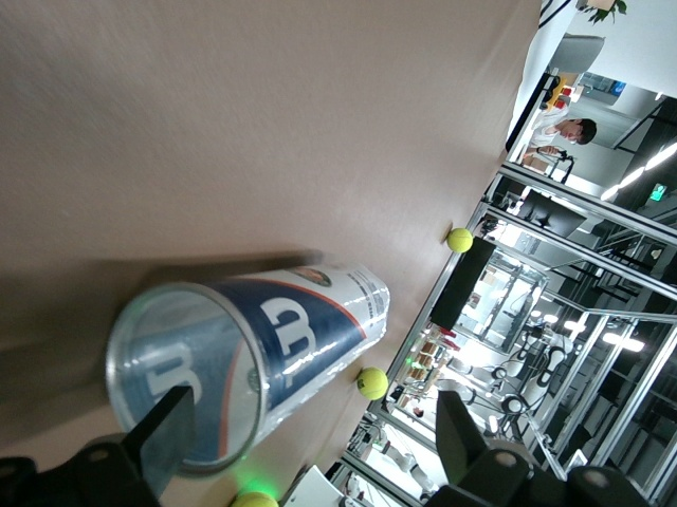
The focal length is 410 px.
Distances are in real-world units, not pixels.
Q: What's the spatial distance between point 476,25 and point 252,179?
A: 34.3 cm
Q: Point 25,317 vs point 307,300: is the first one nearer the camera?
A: Yep
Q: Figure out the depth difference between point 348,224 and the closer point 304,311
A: 16.3 cm
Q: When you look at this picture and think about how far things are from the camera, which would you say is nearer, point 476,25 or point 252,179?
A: Point 252,179
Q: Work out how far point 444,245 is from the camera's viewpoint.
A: 117.0 cm
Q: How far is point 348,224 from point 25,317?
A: 25.8 cm
